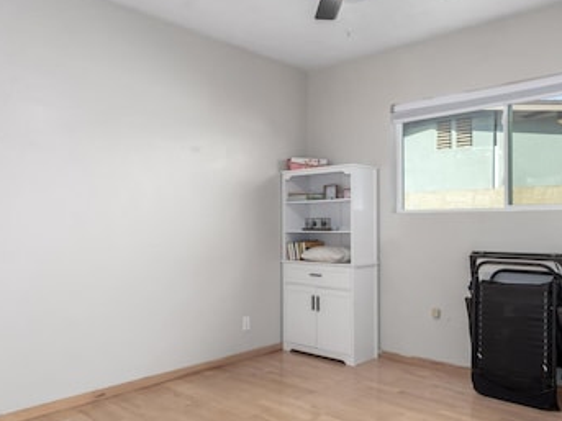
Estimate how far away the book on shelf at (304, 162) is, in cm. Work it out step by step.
Edge pixels: (285, 164), (328, 160)
Actual span: about 39.9 cm
Span in pixels = sqrt((328 - 285)^2 + (164 - 160)^2) = 43 px
Focal length: about 480 px
Depth = focal length * actual span / span in pixels = 480 * 39.9 / 43 = 445.4 cm
